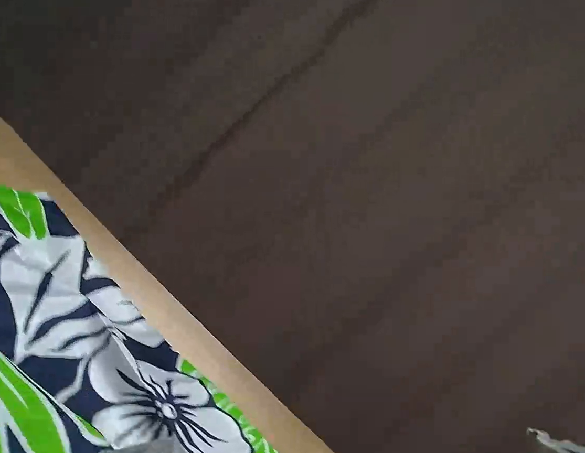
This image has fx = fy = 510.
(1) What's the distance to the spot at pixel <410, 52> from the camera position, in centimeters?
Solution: 99.6cm
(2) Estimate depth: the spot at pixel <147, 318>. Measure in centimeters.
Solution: 45.4cm
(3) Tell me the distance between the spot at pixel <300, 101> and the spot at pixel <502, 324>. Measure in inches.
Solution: 23.8in
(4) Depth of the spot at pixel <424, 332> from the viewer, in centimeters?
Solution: 101.9cm
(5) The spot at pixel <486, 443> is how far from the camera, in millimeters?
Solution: 1013mm
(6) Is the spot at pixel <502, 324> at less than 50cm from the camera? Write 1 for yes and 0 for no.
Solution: 0
